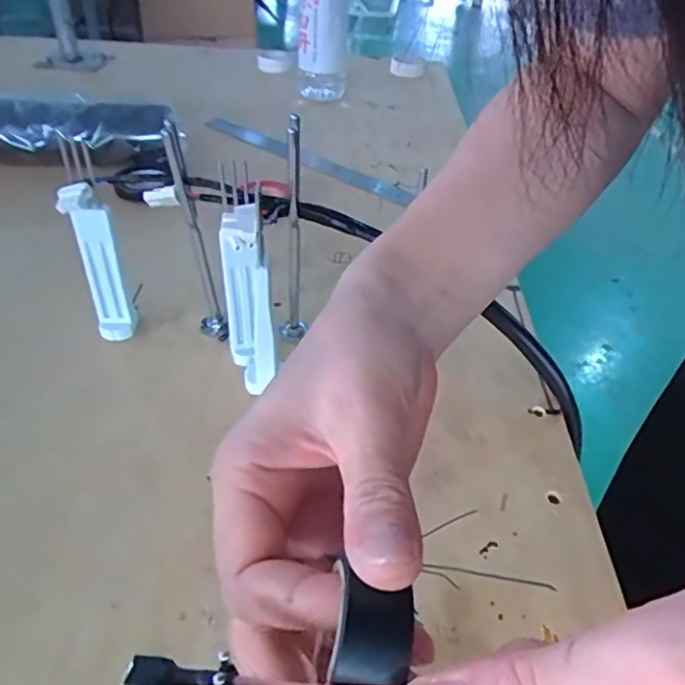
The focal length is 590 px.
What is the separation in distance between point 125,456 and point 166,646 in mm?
120

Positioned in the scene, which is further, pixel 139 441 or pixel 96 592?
pixel 139 441

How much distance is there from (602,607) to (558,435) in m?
0.115

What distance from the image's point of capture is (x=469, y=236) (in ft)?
0.881

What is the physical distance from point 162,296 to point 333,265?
14.9 cm

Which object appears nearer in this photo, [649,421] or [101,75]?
[649,421]

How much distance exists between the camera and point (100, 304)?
422 mm

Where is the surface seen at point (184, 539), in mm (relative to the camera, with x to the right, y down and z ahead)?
(-84, 105, 315)

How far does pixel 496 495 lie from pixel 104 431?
239 millimetres

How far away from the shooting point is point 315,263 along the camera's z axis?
515 millimetres

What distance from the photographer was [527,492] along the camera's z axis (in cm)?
34.7

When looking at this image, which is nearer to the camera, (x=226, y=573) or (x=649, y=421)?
(x=226, y=573)

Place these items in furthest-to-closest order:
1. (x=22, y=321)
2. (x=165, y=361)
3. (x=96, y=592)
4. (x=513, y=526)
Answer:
(x=22, y=321), (x=165, y=361), (x=513, y=526), (x=96, y=592)

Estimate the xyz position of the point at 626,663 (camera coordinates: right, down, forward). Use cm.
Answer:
(5.4, 6.1, 11.3)

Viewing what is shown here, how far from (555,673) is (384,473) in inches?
2.63

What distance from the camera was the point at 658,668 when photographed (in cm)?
10.9

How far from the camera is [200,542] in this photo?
0.313 meters

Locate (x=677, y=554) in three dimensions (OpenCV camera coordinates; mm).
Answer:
(284, 179, 503)

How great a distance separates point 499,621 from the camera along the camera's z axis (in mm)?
290

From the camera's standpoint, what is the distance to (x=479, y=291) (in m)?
0.277

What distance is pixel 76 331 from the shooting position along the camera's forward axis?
71.0cm

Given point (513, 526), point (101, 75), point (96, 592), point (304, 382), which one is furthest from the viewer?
point (101, 75)

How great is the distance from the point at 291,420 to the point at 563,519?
0.211 m
